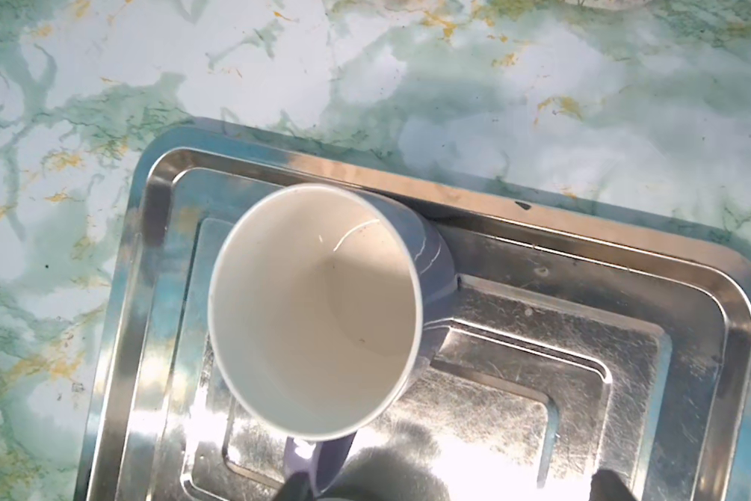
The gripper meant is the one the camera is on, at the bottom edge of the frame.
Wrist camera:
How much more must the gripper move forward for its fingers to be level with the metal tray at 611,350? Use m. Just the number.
0.128
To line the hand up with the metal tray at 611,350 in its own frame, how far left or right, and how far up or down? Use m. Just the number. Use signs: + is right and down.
[+0.083, +0.075]
